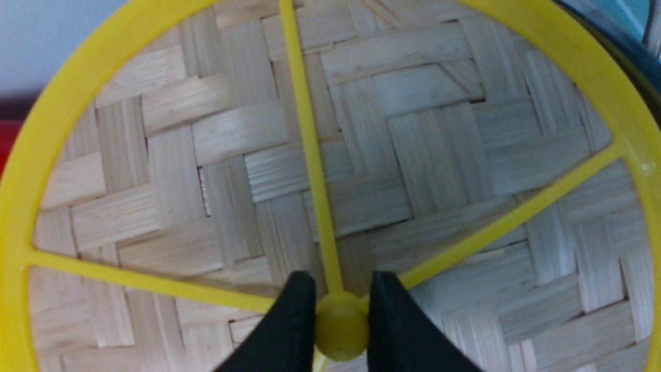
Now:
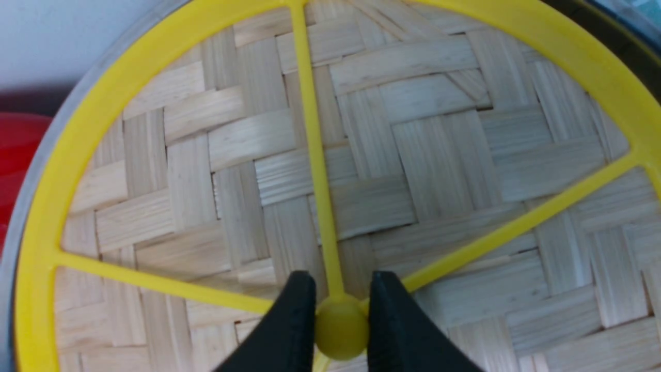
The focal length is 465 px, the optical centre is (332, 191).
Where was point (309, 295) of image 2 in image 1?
on the gripper
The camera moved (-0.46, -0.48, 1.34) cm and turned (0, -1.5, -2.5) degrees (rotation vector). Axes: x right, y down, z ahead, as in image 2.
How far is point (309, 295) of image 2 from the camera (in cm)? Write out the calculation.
Same point in image 1: it moves with the camera, so can't triangulate
Estimated depth ~ 10.1 cm
